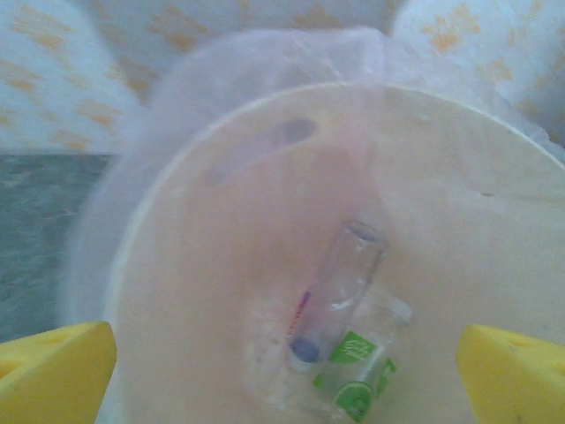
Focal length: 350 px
Measured from the camera, pixel x=17, y=124 is forty-nine centimetres away.
Pixel x=550, y=25 lies at a distance from pixel x=342, y=181 of about twenty-eight centimetres.
The segment joining pixel x=265, y=282 and pixel x=17, y=124 has a length of forty-two centimetres.
The picture puts pixel x=502, y=74 at a depth of forty-one centimetres.
Out of pixel x=411, y=299 and pixel x=342, y=181, the one further from the camera is pixel x=411, y=299.
Looking at pixel x=265, y=282 and pixel x=447, y=134, what sits nearer the lens is pixel x=447, y=134.
As far as I can tell, pixel x=550, y=25 is thirty-five centimetres from the camera.
